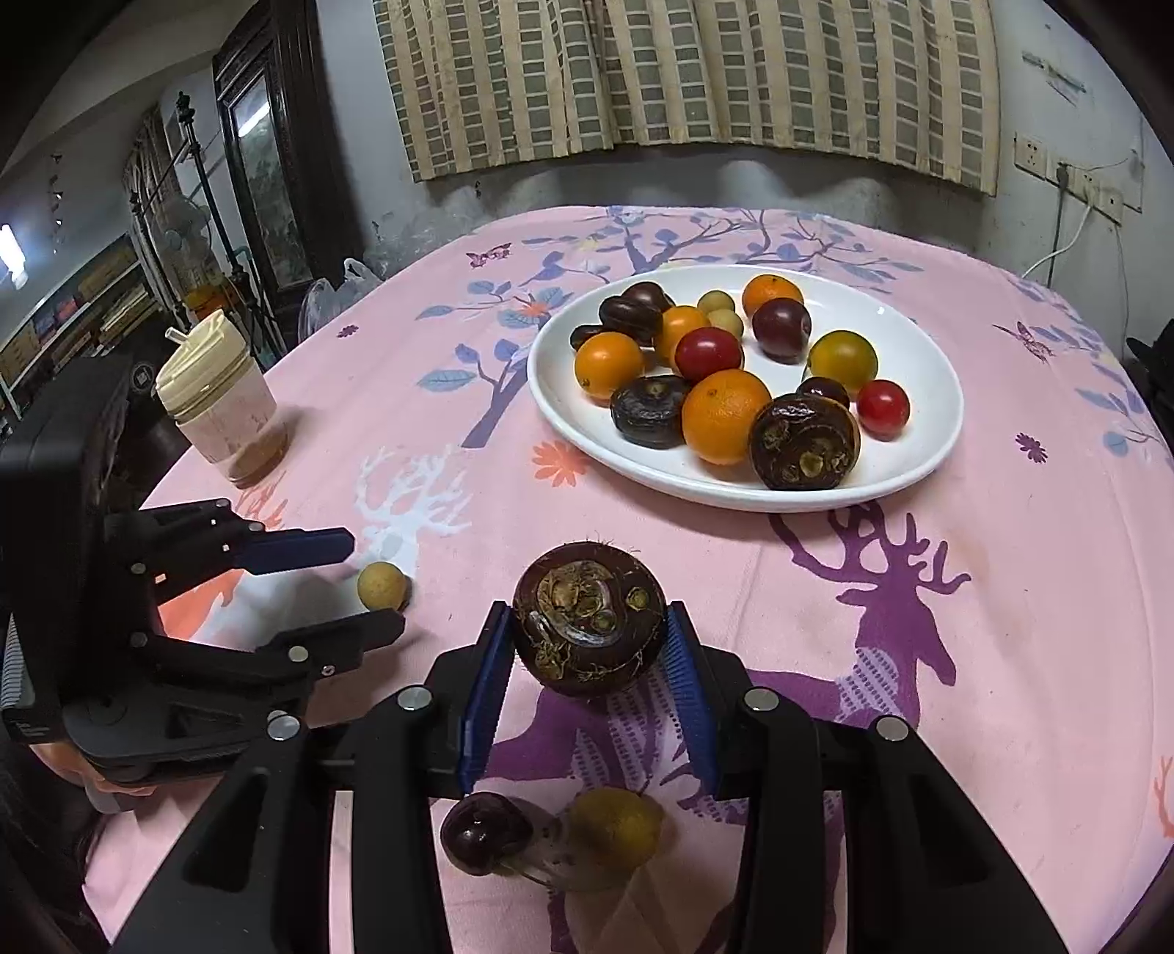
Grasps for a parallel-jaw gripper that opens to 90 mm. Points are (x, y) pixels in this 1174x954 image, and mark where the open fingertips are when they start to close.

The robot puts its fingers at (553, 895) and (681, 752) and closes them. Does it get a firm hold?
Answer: Yes

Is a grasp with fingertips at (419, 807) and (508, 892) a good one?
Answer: No

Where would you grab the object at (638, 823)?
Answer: [[604, 757], [633, 898]]

